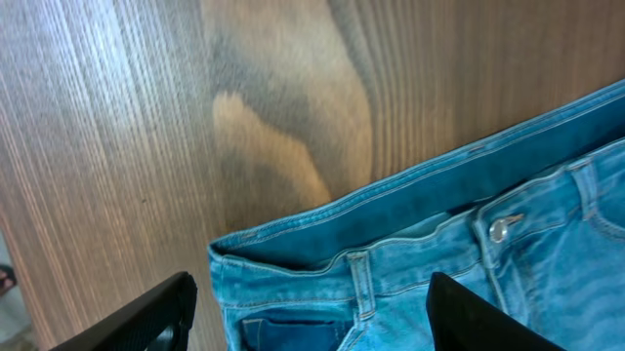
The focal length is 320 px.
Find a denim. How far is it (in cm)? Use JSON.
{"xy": [319, 274], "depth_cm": 21.1}
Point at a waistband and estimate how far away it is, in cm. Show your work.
Position in the image: (278, 261)
Opposite edges: (411, 168), (453, 274)
Size in the image = √((453 - 411)² + (274 - 168)²) = 114 px
Actual size ≈ 7.9 cm
Depth = focal length × actual size / size in the image = 320 × 7.9 / 114 = 22.2 cm
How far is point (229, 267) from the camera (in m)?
0.210
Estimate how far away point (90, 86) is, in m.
0.187
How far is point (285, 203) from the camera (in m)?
0.212
